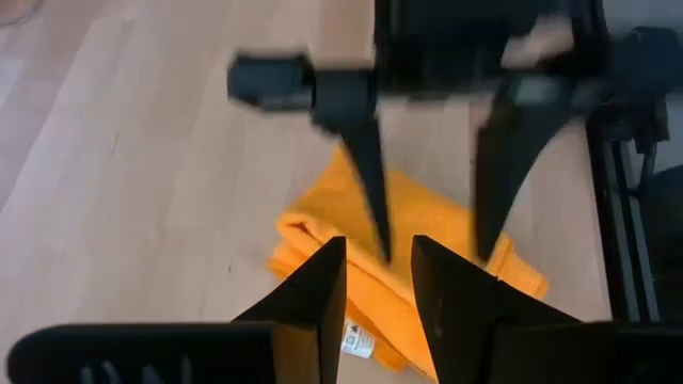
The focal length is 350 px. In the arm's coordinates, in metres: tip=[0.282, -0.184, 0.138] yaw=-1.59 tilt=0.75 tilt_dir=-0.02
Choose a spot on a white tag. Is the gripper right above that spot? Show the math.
White tag: at (358, 341)
Going straight down, the gripper lands at: (361, 301)
Error right in the picture ~ -0.003 m
Error up in the picture ~ -0.025 m
Picture right, in the arm's axes = (cos(yaw), sin(yaw)) = (cos(-1.59), sin(-1.59)) = (-0.019, -1.000)
Picture up, in the arm's axes = (-sin(yaw), cos(yaw)) = (1.000, -0.019)
Move = error right * picture right + error up * picture up = -0.003 * (-0.019, -1.000) + (-0.025) * (1.000, -0.019) = (-0.025, 0.003) m
Goal = tip + move = (0.282, -0.184) + (-0.025, 0.003) = (0.257, -0.181) m
Distance to move = sqrt((-0.025)**2 + 0.003**2) = 0.025 m
Lined up (within 0.02 m)? 0.025 >= 0.02, so no
